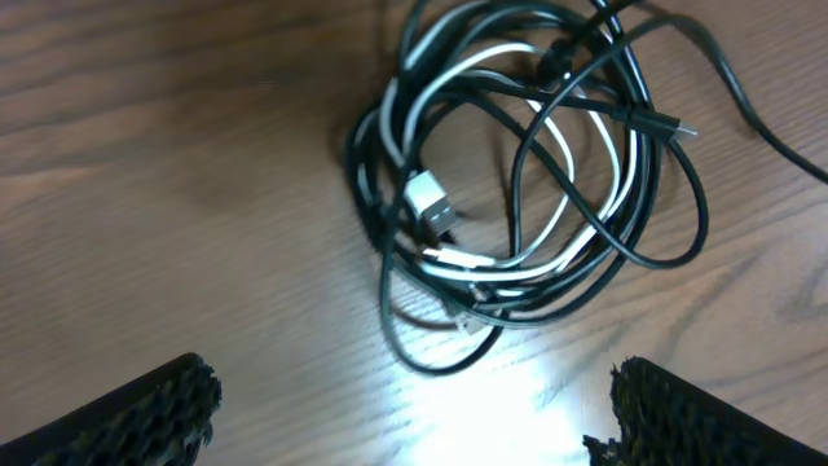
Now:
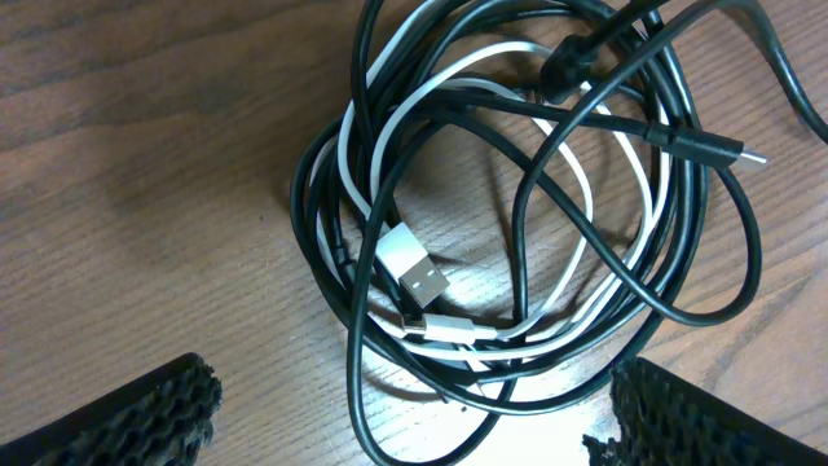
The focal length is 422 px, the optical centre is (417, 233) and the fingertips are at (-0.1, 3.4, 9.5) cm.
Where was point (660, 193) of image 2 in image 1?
[629, 169]
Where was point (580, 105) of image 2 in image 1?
[562, 88]
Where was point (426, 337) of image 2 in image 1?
[439, 259]
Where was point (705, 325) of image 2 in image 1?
[660, 268]
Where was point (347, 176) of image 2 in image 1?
[386, 136]
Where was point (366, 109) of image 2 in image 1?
[405, 86]
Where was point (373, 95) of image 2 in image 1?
[410, 77]
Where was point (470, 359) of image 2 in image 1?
[474, 281]
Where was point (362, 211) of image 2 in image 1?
[397, 162]
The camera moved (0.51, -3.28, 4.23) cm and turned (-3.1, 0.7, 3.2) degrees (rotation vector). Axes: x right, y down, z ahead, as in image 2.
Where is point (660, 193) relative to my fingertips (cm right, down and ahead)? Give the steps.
Same point in image 1: (629, 169)
Lens distortion: small
With the camera's turn undone = (629, 169) rotated by (3.1, -0.7, -3.2) degrees = (620, 134)
Shift in y = 134 - 193 = -59 px
Pixels from centre = 134 - 233 = -99 px
Depth = (focal length * move down - pixels from centre * move ahead) / shift = (422 * (-3.28) - (-99) * 4.23) / (-59) = (-1384.16 - (-418.77)) / (-59) = -965.39 / (-59) = 16.4 cm
Right of the camera = (x - centre x) * depth / focal length = (660 - 417) * 16.4 / 422 = 9.4 cm
Down from the camera = (y - centre y) * depth / focal length = (193 - 233) * 16.4 / 422 = -1.6 cm
Offset = (right, down, depth) - fingertips = (9.4, -1.6, 16.4) - (-0.1, 3.4, 9.5) = (9.5, -5.0, 6.9) cm
Between the fingers? no
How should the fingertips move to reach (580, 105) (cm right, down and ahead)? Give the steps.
Same point in image 1: (562, 88)
Lens distortion: small
With the camera's turn undone = (562, 88) rotated by (3.1, -0.7, -3.2) degrees = (550, 55)
Shift in y = 55 - 105 = -50 px
Pixels from centre = 55 - 233 = -178 px
Depth = (focal length * move down - pixels from centre * move ahead) / shift = (422 * (-3.28) - (-178) * 4.23) / (-50) = (-1384.16 - (-752.94)) / (-50) = -631.22 / (-50) = 12.6 cm
Right of the camera = (x - centre x) * depth / focal length = (580 - 417) * 12.6 / 422 = 4.9 cm
Down from the camera = (y - centre y) * depth / focal length = (105 - 233) * 12.6 / 422 = -3.8 cm
Offset = (right, down, depth) - fingertips = (4.9, -3.8, 12.6) - (-0.1, 3.4, 9.5) = (5.0, -7.2, 3.1) cm
Between the fingers? no
